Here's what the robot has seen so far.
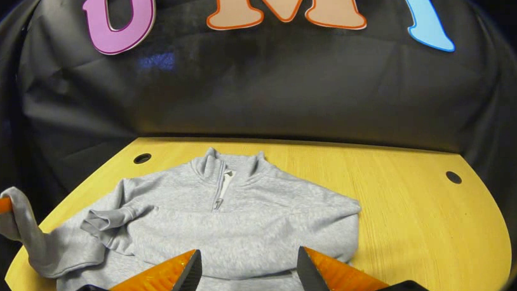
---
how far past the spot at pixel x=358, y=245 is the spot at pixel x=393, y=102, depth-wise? about 189 millimeters
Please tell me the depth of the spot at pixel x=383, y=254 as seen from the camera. about 219 millimeters
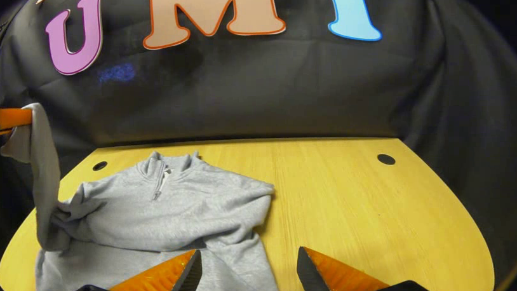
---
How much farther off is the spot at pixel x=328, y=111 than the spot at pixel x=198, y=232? about 327 millimeters
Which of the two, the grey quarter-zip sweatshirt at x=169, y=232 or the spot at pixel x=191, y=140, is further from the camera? the spot at pixel x=191, y=140
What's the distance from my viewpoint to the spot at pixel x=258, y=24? about 446 millimeters
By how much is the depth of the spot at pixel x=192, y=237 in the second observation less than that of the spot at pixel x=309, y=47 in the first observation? 167 millimeters
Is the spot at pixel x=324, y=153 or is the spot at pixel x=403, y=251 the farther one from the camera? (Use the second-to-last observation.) the spot at pixel x=324, y=153
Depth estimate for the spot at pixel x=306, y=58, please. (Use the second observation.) about 496 millimeters
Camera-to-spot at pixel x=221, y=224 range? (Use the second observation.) about 256 millimeters
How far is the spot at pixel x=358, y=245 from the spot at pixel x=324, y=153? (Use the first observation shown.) about 295 millimeters
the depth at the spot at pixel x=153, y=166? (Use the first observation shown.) about 494 millimeters
